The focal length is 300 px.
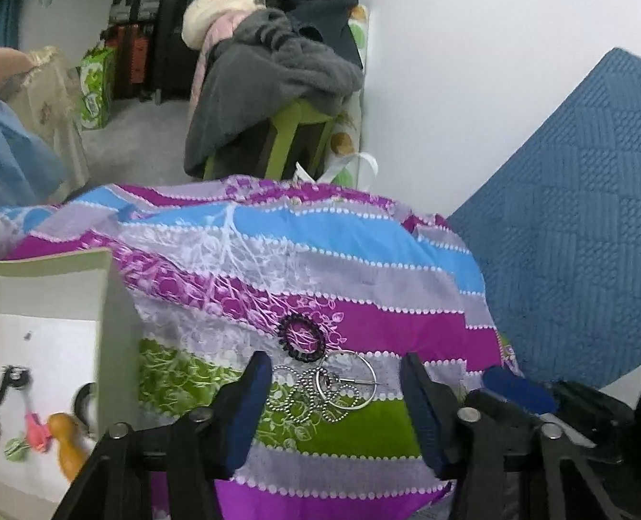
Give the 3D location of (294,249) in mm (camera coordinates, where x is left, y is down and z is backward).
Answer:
(29, -11, -324)

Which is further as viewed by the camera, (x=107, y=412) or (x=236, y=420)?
(x=107, y=412)

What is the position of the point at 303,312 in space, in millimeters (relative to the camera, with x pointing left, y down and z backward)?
(17, 53, -299)

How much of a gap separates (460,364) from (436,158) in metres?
0.443

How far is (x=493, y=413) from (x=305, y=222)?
0.287 m

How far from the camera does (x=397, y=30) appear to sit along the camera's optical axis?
2.042ft

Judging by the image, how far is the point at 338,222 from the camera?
0.365m

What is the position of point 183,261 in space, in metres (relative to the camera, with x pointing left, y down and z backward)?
(0.141, 0.000, -0.282)

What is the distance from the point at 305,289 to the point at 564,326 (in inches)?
13.12

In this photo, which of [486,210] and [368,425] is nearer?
[368,425]

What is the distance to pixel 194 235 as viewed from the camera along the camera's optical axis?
30.0 cm

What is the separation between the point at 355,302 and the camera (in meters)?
0.328

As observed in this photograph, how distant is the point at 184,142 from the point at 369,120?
0.761 meters

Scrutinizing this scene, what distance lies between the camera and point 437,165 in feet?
1.843

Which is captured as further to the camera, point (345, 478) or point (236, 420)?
point (345, 478)

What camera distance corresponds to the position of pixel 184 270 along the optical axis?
27.4 cm

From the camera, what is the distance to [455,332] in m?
0.312

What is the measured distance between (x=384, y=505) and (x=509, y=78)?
0.625 meters

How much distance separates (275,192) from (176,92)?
129.5cm

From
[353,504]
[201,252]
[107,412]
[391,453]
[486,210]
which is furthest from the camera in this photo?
[486,210]

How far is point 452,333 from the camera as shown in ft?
1.024

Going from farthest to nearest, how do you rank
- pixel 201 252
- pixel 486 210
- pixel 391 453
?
pixel 486 210 → pixel 201 252 → pixel 391 453

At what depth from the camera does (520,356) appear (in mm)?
326
